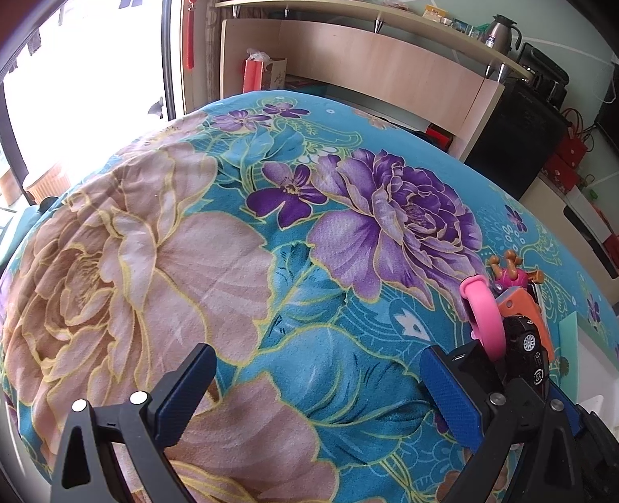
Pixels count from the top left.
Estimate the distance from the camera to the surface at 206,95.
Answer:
The surface at 206,95 sits 43.6 inches from the camera.
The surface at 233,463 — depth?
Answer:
From where the picture was taken, the surface at 233,463 is about 3.3 inches away.
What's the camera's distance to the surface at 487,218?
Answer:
The image puts the surface at 487,218 at a depth of 9.5 inches.
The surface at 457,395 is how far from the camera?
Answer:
The surface at 457,395 lies at roughly 2.6 inches from the camera.
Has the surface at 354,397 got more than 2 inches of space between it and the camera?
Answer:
yep
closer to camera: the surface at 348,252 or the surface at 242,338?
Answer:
In the depth comparison of the surface at 348,252 and the surface at 242,338, the closer one is the surface at 242,338.
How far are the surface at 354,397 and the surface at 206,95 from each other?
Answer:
A string stretched from the surface at 354,397 to the surface at 206,95 would measure 59.9 inches.
